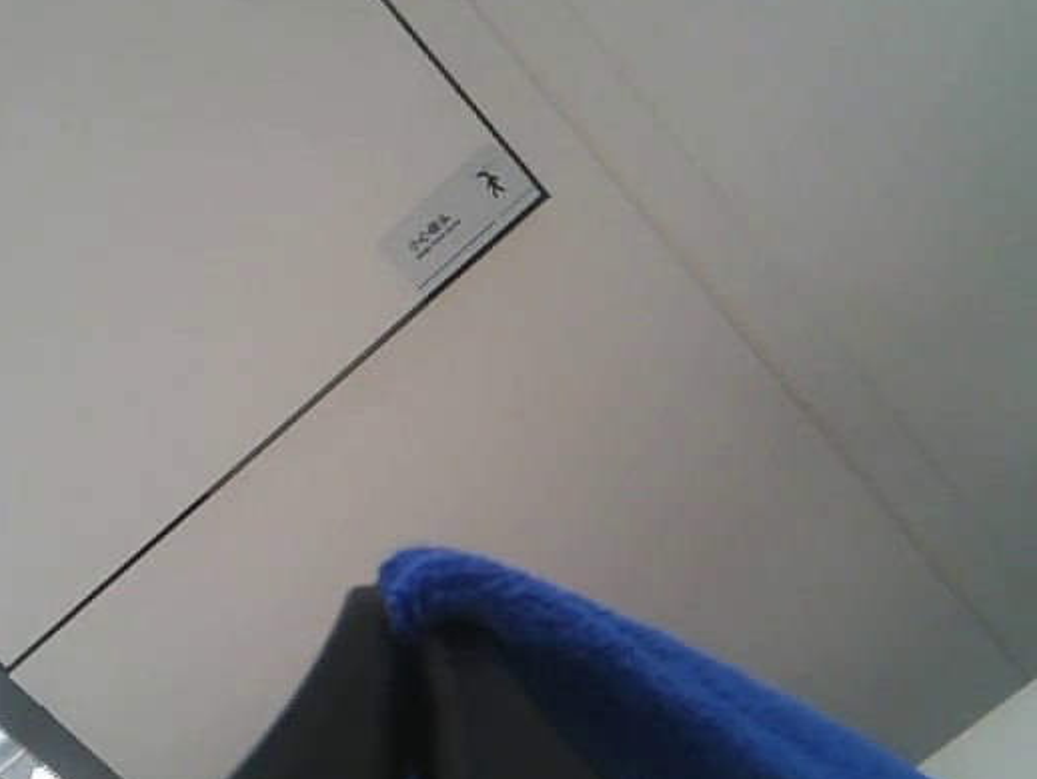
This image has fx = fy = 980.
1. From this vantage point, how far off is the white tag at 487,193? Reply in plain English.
36.3 inches.
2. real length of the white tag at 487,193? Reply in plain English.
I make the white tag at 487,193 about 5.6 inches.
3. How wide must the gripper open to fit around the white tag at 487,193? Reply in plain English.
I'd say 2.7 inches.
